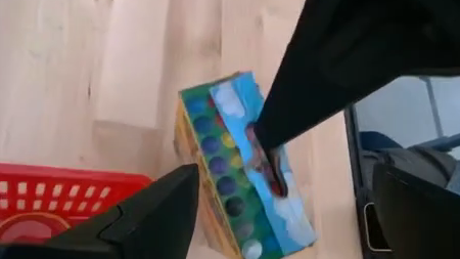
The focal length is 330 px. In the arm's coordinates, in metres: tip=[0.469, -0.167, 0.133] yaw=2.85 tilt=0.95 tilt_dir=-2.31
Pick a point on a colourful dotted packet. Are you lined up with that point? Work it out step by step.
Colourful dotted packet: at (257, 223)
Spot straight below the gripper: (270, 188)
Offset right in the image ≈ -0.004 m
Offset up in the image ≈ -0.013 m
Image right, in the arm's axes = (cos(yaw), sin(yaw)) = (cos(2.85), sin(2.85)) = (-0.958, 0.287)
Image up, in the arm's axes = (-sin(yaw), cos(yaw)) = (-0.287, -0.958)
Move = offset right × image right + offset up × image up = -0.004 × (-0.958, 0.287) + (-0.013) × (-0.287, -0.958) = (0.008, 0.011) m
New position = tip + move = (0.469, -0.167) + (0.008, 0.011) = (0.477, -0.156) m
Length of the move = √(0.008² + 0.011²) = 0.014 m
Lined up (within 0.02 m)? 0.014 < 0.02, so yes
